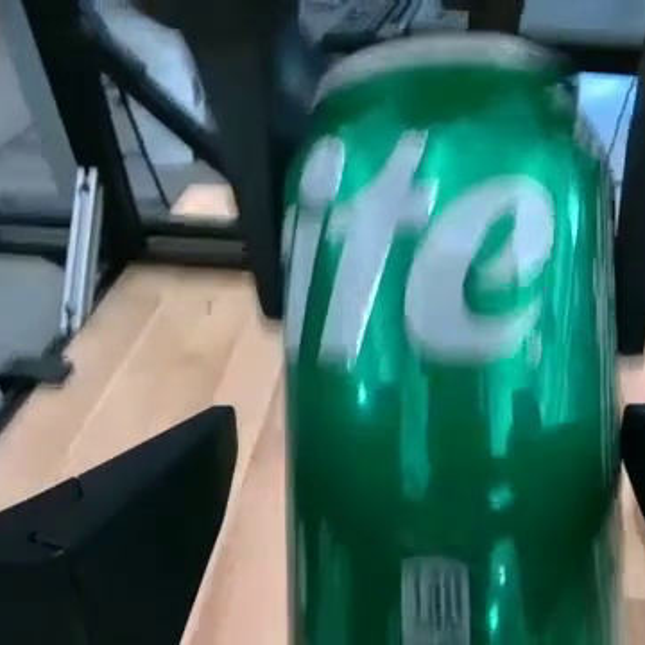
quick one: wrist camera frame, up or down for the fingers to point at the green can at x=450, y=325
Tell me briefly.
Up, in the image.
